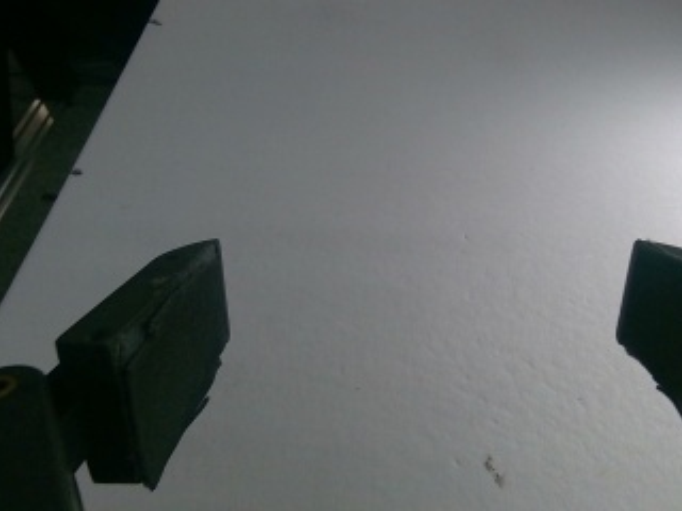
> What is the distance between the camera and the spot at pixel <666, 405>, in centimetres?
13.8 cm
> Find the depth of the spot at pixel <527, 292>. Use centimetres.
16.4 cm
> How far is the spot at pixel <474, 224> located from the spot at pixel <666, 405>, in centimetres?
9.0 cm
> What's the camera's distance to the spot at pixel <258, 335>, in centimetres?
15.4 cm
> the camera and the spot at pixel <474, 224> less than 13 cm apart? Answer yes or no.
no
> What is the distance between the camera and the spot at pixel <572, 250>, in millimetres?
176 mm
